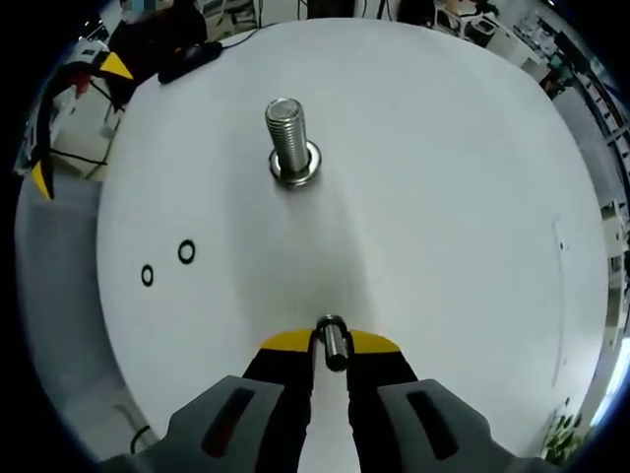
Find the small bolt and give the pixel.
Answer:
(331, 337)

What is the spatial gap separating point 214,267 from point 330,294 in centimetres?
8.4

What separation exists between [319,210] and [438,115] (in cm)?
16.4

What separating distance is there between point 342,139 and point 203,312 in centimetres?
17.1

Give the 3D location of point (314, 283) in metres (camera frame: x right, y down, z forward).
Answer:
(-0.005, 0.027, 0.134)

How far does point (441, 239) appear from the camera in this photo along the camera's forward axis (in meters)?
0.14

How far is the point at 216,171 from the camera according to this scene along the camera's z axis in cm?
14.8

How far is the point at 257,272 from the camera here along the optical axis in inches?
5.30

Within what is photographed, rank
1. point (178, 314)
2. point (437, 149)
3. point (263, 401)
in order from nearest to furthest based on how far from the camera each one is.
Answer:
point (263, 401), point (178, 314), point (437, 149)

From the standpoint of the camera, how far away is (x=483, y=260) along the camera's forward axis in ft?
0.45

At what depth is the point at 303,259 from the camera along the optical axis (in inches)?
5.38

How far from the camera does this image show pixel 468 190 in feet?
0.48

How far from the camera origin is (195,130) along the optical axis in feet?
0.51

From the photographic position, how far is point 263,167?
14.8 cm

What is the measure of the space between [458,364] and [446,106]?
0.26 m

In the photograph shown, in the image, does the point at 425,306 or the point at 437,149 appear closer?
the point at 425,306

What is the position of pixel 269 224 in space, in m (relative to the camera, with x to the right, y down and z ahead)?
(-0.037, -0.012, 0.140)

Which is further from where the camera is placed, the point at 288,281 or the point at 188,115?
the point at 188,115
